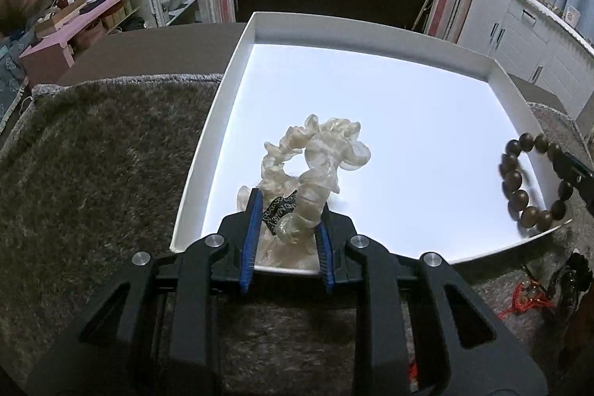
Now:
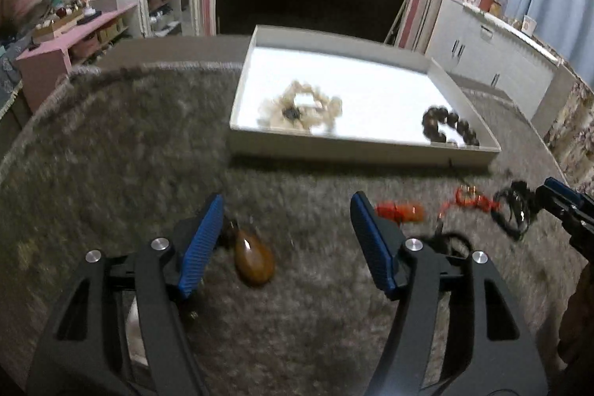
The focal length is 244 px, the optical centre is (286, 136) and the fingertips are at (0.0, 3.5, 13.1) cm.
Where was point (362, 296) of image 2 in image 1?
out of view
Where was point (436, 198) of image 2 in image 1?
[492, 308]
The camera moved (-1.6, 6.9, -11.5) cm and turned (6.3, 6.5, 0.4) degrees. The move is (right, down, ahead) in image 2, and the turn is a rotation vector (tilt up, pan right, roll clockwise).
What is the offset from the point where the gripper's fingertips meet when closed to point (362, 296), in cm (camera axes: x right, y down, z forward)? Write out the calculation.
In image 1: out of view, so can't triangulate
Estimated depth ≈ 13.8 cm
Right of the camera ≈ 5.4 cm
Down from the camera ≈ 11.2 cm
Offset = (right, down, depth) − fingertips = (5.4, 11.2, 13.8) − (0.0, 3.5, 13.1) = (5.4, 7.7, 0.7) cm
Between the fingers? no
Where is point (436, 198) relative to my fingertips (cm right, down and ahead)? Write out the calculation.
In image 1: (492, 308)
Lens distortion: too large to triangulate
Estimated depth ≈ 20.5 cm
Right of the camera ≈ 15.0 cm
Down from the camera ≈ 6.2 cm
Offset = (right, down, depth) − fingertips = (15.0, 6.2, 20.5) − (0.0, 3.5, 13.1) = (15.0, 2.7, 7.4) cm
Between the fingers? no
